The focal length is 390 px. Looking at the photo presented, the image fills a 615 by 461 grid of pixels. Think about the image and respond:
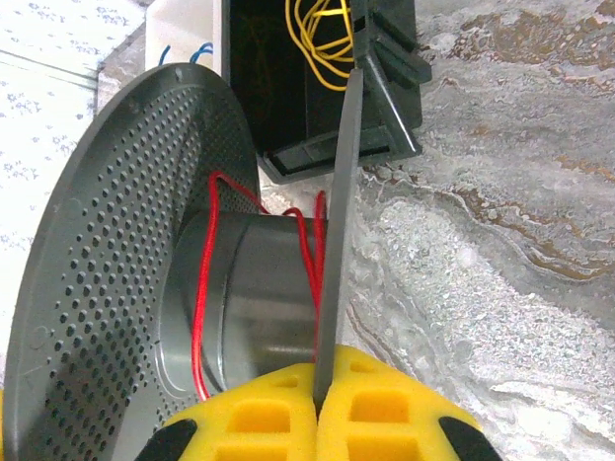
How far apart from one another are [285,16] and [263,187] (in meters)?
0.14

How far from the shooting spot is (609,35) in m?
0.18

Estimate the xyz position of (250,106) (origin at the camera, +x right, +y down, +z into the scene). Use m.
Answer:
(-0.041, -0.088, 0.273)

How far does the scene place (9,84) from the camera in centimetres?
63.2

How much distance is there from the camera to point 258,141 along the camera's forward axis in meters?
0.28

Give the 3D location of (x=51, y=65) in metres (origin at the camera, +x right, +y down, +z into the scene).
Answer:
(-0.439, -0.283, 0.658)

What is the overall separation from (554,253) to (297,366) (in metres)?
0.17

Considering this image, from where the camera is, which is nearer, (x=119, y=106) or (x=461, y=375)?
(x=119, y=106)

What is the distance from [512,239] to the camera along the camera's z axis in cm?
20.9

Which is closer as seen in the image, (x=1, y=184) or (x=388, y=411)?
(x=388, y=411)

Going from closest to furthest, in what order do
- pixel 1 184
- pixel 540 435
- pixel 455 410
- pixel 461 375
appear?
pixel 455 410 < pixel 540 435 < pixel 461 375 < pixel 1 184

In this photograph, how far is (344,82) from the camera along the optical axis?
0.930 ft

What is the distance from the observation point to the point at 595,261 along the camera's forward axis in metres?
0.18

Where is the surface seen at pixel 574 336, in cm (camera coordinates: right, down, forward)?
(13.2, 5.2, 18.8)

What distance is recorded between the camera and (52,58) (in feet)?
2.12

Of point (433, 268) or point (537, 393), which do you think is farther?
point (433, 268)

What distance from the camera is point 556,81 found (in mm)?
198

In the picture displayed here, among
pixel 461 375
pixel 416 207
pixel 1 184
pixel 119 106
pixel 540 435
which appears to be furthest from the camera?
pixel 1 184

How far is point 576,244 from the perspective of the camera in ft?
0.62

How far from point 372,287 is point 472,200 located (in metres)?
0.09

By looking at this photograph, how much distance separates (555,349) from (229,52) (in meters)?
0.27

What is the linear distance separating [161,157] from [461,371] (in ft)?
0.66

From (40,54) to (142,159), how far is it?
707mm
